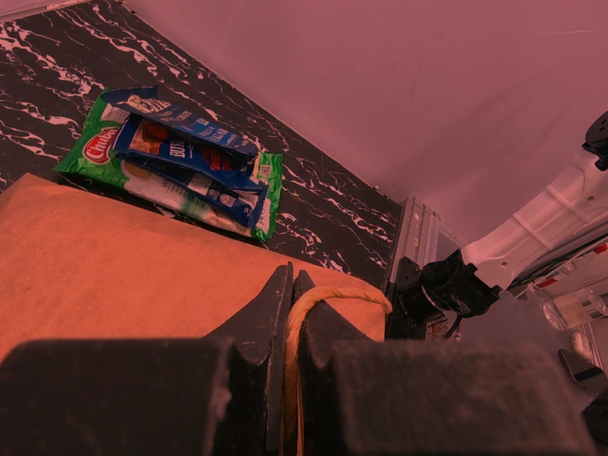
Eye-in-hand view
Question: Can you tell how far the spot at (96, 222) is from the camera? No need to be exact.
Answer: 404 mm

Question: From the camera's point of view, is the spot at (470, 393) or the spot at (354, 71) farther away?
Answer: the spot at (354, 71)

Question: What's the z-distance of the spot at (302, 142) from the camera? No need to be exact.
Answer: 737 mm

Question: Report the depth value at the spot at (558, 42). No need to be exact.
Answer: 559 mm

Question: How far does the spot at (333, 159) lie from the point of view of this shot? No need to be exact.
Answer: 767 mm

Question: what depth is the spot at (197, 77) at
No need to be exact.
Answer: 690 mm

